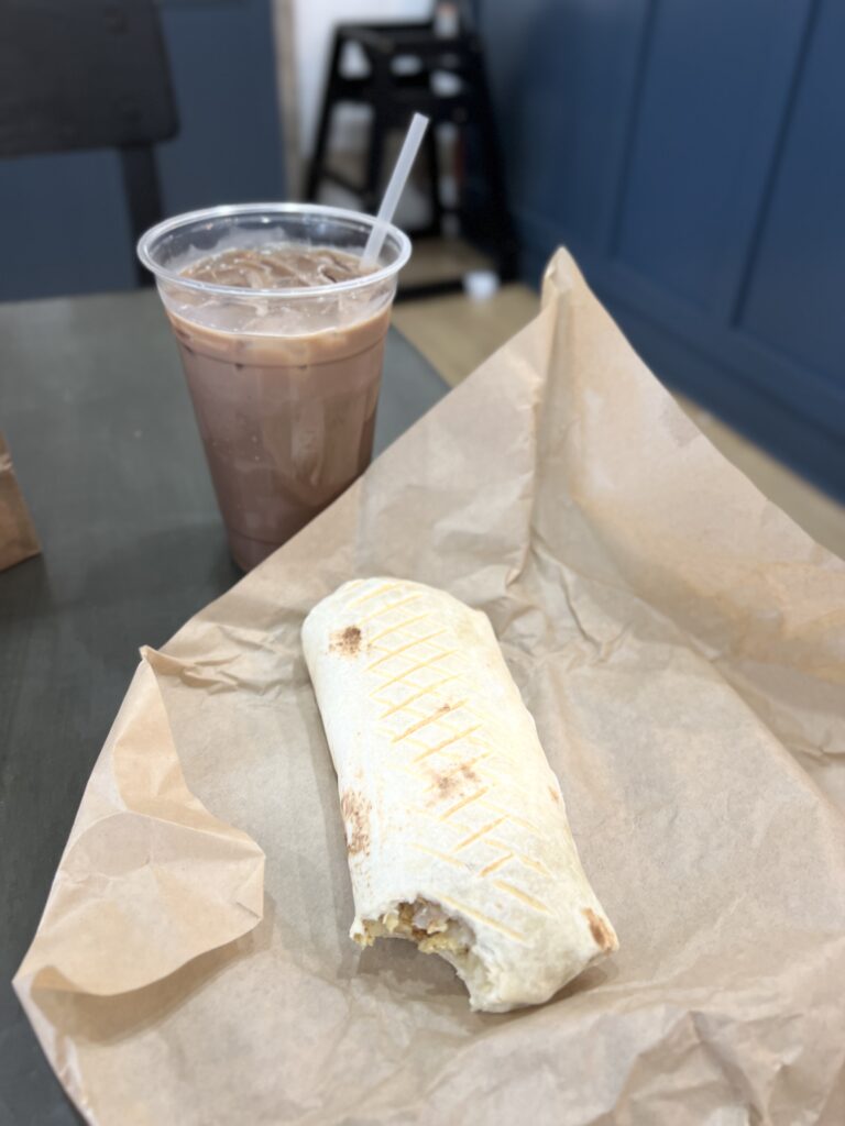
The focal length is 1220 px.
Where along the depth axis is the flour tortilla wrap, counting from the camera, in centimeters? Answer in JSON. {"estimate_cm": 37.4}
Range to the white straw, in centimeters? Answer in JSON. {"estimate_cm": 44.4}
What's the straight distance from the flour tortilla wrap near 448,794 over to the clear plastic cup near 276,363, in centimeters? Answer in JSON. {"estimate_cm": 16.2}
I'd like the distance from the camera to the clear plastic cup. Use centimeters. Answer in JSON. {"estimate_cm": 42.8}
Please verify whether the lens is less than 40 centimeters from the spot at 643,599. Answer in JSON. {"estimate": false}
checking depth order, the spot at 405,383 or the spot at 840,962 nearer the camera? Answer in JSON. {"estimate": "spot at 840,962"}
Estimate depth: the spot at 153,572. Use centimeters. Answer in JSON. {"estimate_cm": 48.6}
